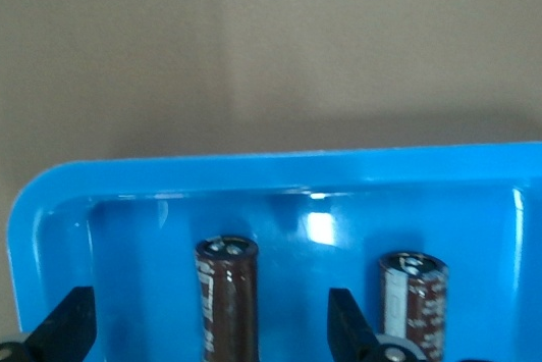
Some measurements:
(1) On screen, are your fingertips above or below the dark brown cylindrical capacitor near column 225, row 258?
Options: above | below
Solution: below
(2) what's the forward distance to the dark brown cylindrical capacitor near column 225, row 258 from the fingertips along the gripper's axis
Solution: 0.7 centimeters.
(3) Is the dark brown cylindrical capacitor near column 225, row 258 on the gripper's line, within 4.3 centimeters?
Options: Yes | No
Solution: Yes
